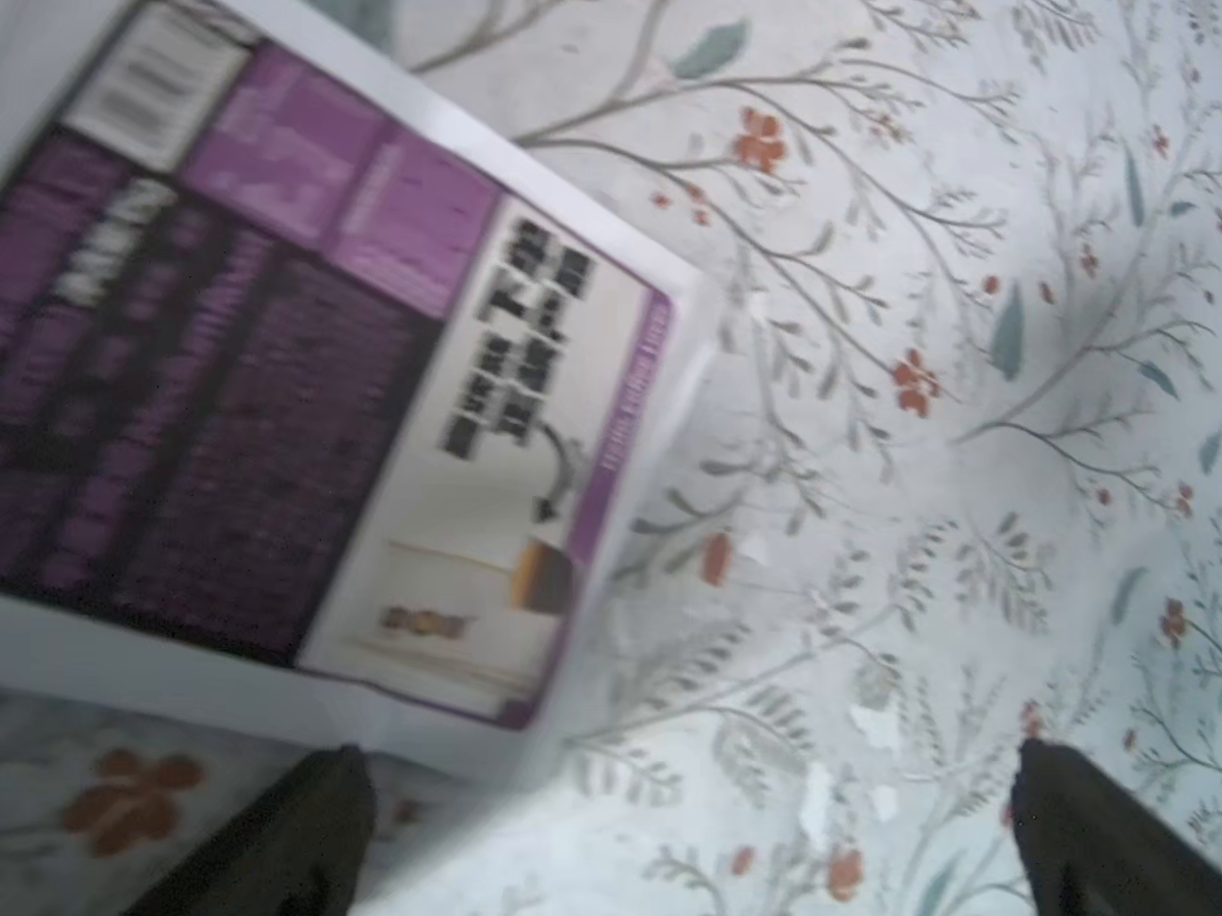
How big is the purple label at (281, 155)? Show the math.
Physical size ≈ 2.6 cm
Edges: (245, 214), (330, 77)
Size in pixels = √((330 - 245)² + (214 - 77)²) = 161 px
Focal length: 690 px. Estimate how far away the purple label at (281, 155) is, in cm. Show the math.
Distance from the camera = focal length · physical size / size in pixels = 690 · 2.6 / 161 = 11.1 cm
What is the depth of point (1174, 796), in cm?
24.5
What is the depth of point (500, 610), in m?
0.122
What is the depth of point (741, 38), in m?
0.166
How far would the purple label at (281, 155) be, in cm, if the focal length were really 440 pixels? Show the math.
Distance from the camera = focal length · physical size / size in pixels = 440 · 2.6 / 161 = 7.1 cm
